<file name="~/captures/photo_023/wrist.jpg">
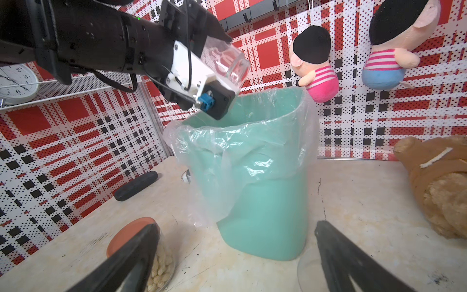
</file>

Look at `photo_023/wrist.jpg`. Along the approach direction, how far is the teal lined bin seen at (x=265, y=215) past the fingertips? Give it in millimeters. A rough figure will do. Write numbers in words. One hundred seventeen millimetres.
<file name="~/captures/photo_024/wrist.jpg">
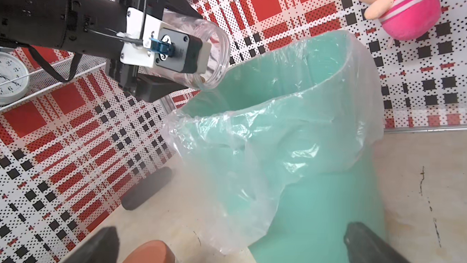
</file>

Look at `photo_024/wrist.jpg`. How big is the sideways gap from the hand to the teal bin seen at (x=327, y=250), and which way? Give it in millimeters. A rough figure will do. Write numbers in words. Right one hundred four millimetres.
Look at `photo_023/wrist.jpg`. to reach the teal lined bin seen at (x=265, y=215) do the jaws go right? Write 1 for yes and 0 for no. 1
